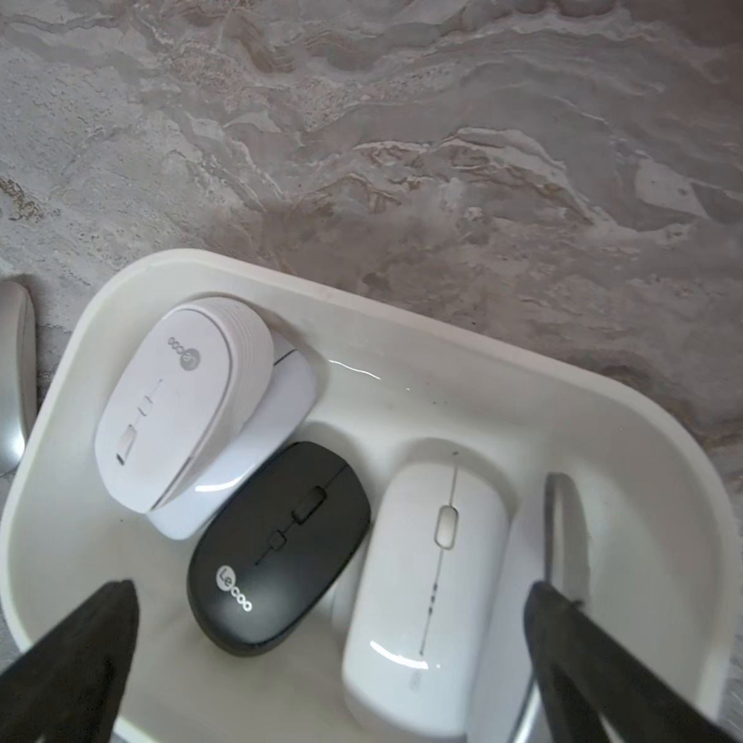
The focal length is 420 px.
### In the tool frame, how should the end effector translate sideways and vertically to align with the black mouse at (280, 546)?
2.3 cm to the left, 6.0 cm down.

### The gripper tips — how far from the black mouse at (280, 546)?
9.3 cm.

